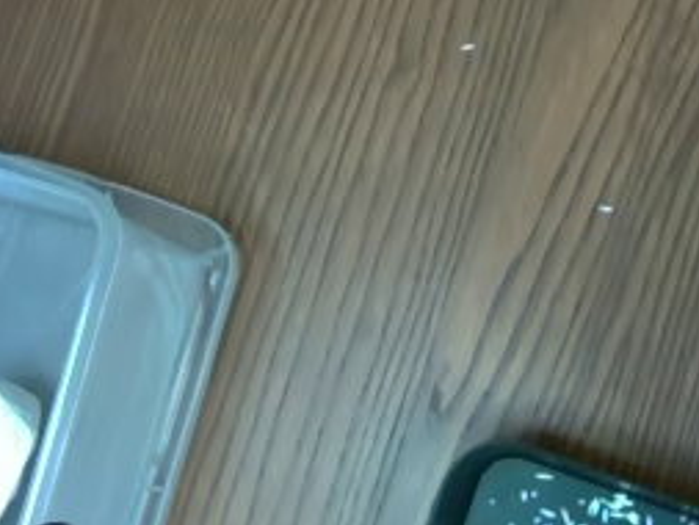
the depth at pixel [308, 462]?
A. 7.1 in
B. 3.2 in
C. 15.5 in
C. 15.5 in
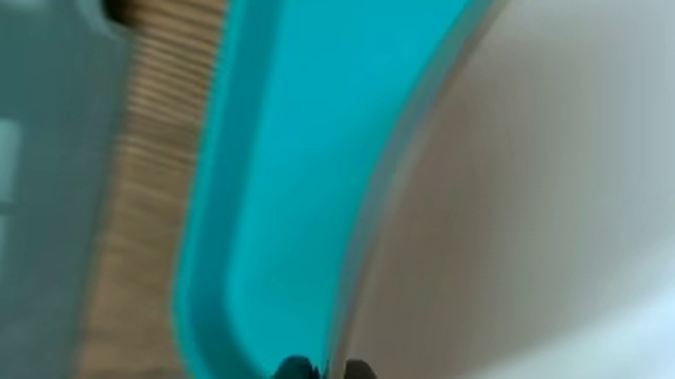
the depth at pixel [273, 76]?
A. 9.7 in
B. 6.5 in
A. 9.7 in
